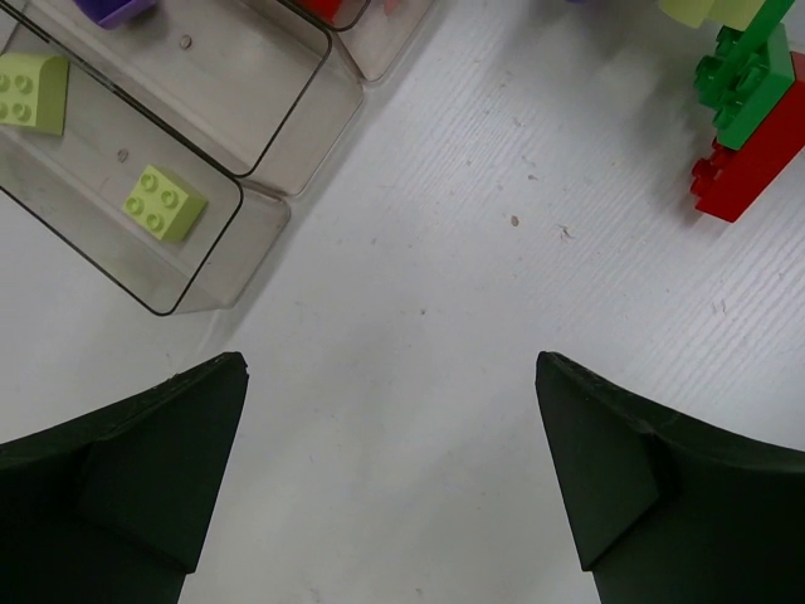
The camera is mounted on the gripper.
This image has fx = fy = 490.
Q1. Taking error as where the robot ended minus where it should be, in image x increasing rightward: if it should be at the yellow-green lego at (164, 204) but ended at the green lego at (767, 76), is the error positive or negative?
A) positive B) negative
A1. A

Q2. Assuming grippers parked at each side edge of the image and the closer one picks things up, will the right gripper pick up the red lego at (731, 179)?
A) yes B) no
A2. A

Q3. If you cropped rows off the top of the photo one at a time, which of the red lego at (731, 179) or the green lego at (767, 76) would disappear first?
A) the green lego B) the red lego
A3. A

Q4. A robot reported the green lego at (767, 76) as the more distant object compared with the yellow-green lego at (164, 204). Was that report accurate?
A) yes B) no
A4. B

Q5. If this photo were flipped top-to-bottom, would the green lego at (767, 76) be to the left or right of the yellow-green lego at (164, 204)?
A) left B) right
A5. B

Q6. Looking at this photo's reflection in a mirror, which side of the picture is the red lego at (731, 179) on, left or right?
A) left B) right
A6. A

